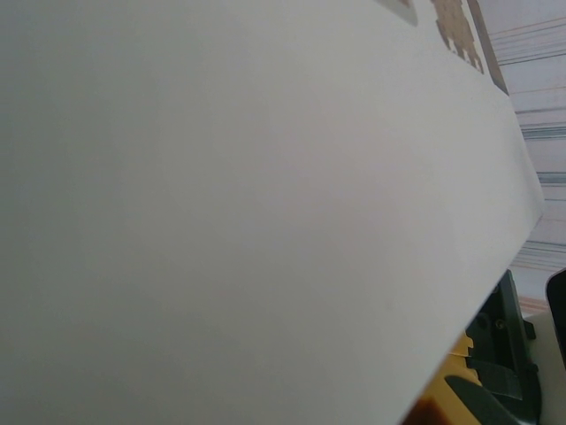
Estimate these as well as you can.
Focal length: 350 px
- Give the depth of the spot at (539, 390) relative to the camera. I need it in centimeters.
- 13.6 cm, roughly.
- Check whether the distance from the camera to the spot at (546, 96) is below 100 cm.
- Yes.
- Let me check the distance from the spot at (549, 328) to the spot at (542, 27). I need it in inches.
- They're about 20.6 in apart.
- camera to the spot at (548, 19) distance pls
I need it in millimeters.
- Roughly 479 mm from the viewpoint.
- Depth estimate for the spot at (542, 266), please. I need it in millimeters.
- Maybe 568 mm.
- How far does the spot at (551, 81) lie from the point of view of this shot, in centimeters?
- That's 49.5 cm.
